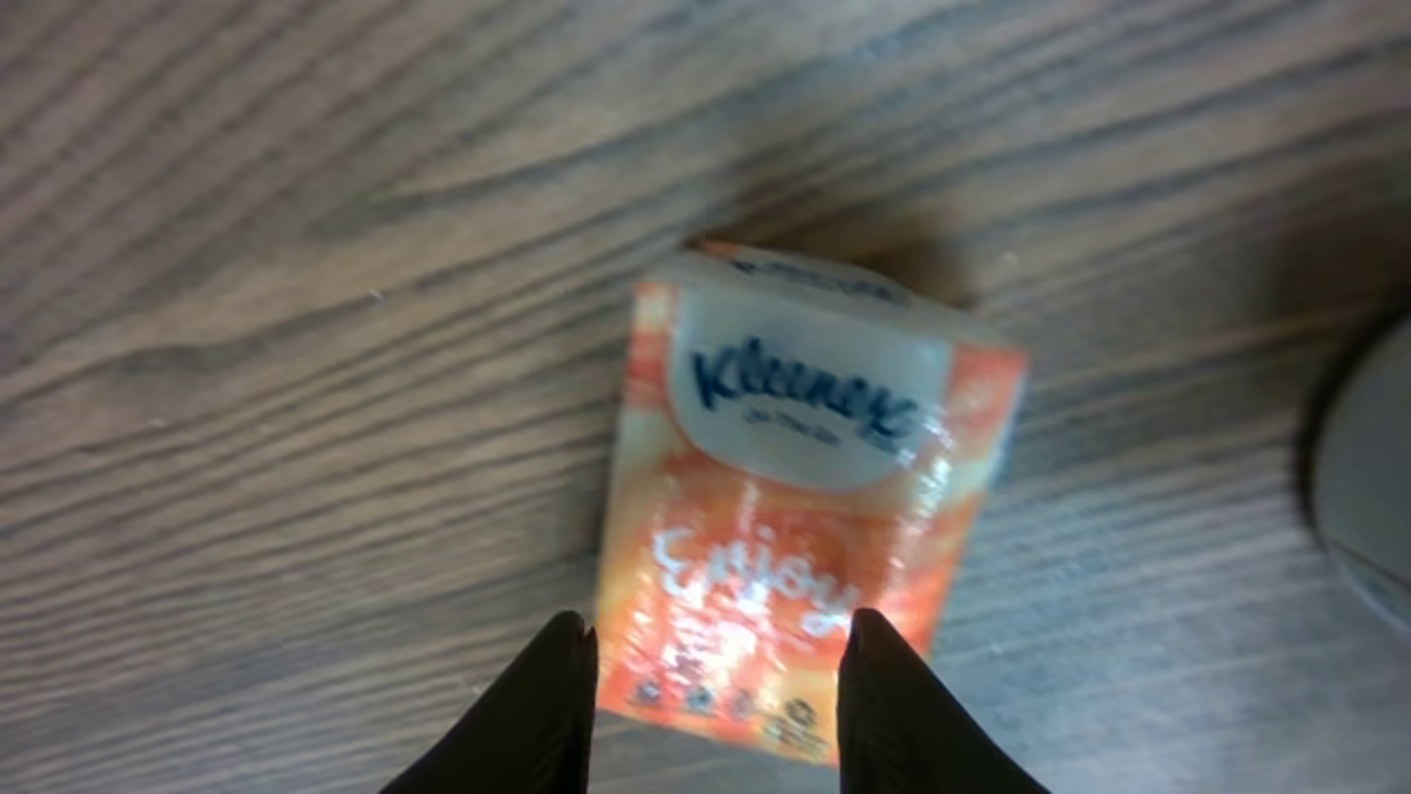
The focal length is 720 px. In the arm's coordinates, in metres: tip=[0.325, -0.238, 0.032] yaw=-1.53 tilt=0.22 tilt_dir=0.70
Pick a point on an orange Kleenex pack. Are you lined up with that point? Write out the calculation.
Orange Kleenex pack: at (821, 398)
Going straight down, the gripper lands at: (707, 623)
Gap right in the picture ≈ 0.013 m
Gap up in the picture ≈ 0.034 m
Picture right, in the arm's axes = (cos(yaw), sin(yaw)) = (cos(-1.53), sin(-1.53)) = (0.041, -0.999)
Picture up, in the arm's axes = (-sin(yaw), cos(yaw)) = (0.999, 0.041)
Move = gap right × picture right + gap up × picture up = 0.013 × (0.041, -0.999) + 0.034 × (0.999, 0.041) = (0.034, -0.012) m
New position = tip + move = (0.325, -0.238) + (0.034, -0.012) = (0.359, -0.250) m
Length of the move = √(0.034² + (-0.012)²) = 0.036 m
Lined up (within 0.02 m)? 0.036 ≥ 0.02, so no
